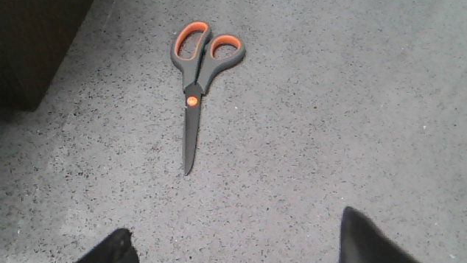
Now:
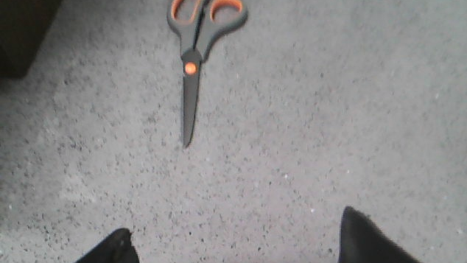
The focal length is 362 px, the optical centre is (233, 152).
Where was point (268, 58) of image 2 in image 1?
[265, 92]
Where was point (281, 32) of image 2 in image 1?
[277, 68]
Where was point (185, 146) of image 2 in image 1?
[186, 173]
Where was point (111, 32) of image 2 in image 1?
[118, 68]
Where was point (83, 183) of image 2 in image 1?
[89, 209]
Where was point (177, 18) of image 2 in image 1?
[180, 55]
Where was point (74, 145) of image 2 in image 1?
[81, 173]
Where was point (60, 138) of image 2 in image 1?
[68, 166]
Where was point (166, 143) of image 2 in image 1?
[168, 170]
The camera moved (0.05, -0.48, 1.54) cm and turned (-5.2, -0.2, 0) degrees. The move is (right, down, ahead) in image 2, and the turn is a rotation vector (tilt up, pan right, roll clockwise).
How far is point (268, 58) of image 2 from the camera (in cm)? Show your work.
Same point in image 1: (265, 92)
Lens distortion: small
Without the rotation = (265, 92) rotated by (5.2, 0.2, 0) degrees = (267, 58)
Parallax in x = 267 - 268 = -1 px, too small to triangulate
Estimated depth: about 35.4 cm
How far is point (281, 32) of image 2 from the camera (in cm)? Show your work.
Same point in image 1: (277, 68)
Lens distortion: small
Without the rotation = (277, 68) rotated by (5.2, 0.2, 0) degrees = (279, 32)
Parallax in x = 279 - 281 = -2 px, too small to triangulate
Estimated depth: about 37.4 cm
